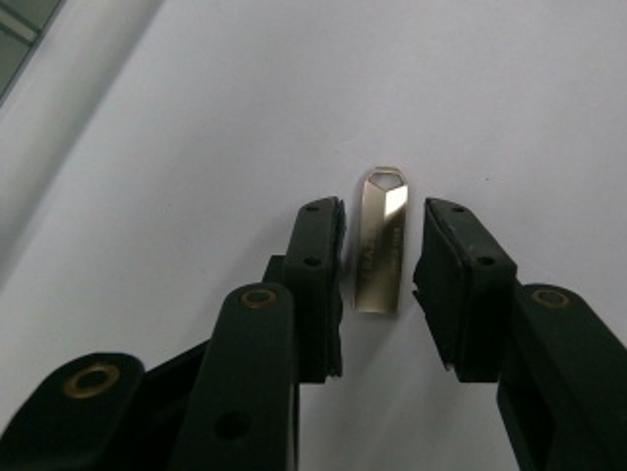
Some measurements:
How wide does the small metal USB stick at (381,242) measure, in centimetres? 1.2 cm.
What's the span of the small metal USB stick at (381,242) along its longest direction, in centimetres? 3.9 cm.
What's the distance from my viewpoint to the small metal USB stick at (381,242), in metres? 0.113 m.
